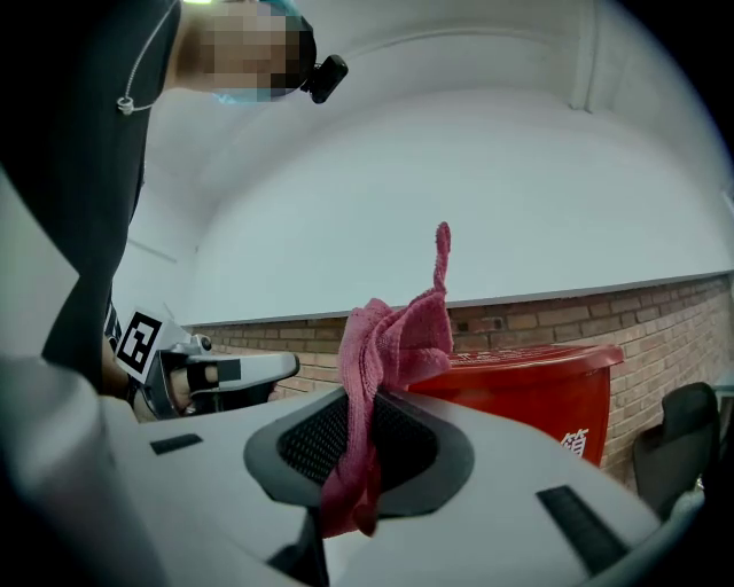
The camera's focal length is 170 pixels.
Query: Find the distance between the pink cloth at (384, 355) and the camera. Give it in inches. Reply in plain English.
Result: About 4.1 inches from the camera.
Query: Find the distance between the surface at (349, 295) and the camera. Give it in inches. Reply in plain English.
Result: About 21.8 inches from the camera.
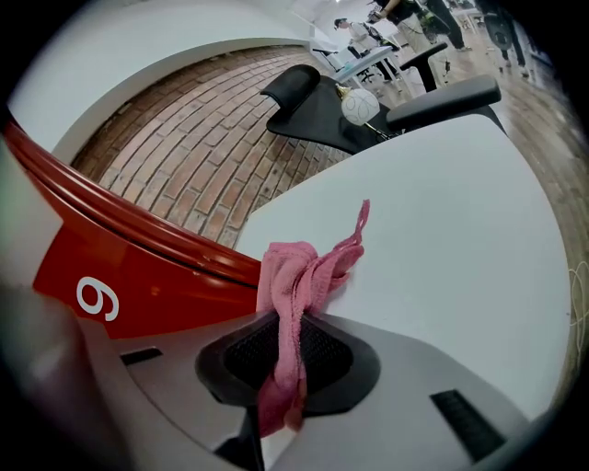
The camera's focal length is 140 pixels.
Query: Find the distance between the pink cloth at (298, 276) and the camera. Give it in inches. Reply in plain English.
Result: About 4.1 inches from the camera.
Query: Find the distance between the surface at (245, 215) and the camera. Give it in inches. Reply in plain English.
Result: About 19.2 inches from the camera.
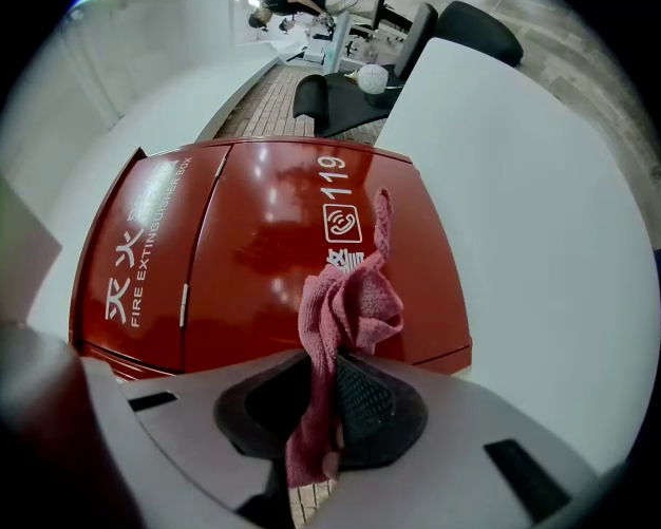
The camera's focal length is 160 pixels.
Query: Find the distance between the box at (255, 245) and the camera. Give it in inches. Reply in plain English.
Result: About 5.2 inches from the camera.
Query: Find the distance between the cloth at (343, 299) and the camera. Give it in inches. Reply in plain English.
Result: About 3.8 inches from the camera.
